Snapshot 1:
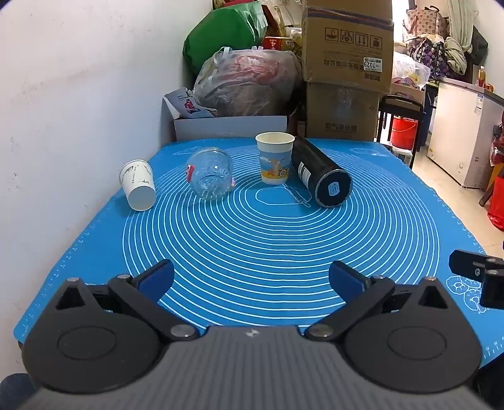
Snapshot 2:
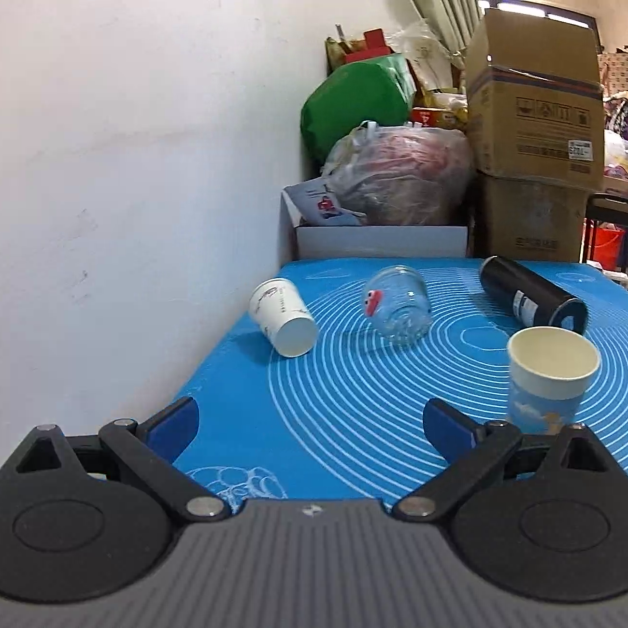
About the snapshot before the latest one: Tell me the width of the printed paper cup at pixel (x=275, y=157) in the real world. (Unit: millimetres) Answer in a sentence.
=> Edge to edge, the printed paper cup at pixel (x=275, y=157) spans 56 mm.
